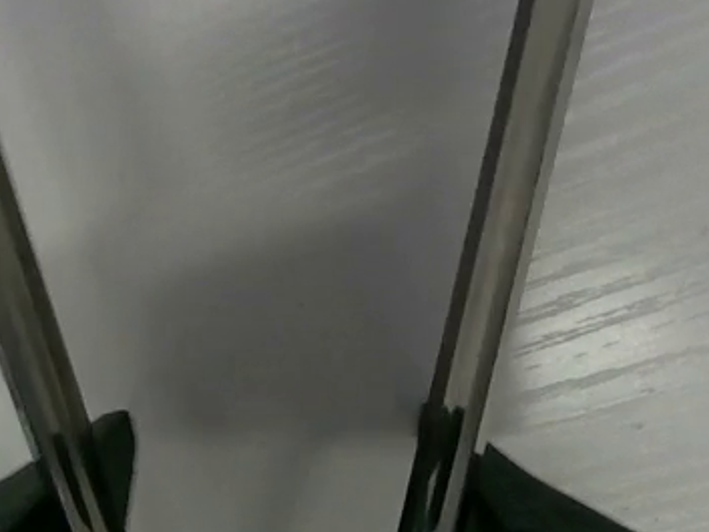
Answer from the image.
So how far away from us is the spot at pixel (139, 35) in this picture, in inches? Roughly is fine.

5

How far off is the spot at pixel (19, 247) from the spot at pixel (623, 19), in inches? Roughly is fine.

4

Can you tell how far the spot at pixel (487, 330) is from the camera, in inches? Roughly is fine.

6

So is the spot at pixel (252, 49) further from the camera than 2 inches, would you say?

Yes

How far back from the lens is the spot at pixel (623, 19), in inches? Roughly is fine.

5

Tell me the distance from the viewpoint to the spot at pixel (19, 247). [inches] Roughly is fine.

6

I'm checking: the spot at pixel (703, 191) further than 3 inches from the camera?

Yes

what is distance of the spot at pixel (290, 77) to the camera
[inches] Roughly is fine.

5

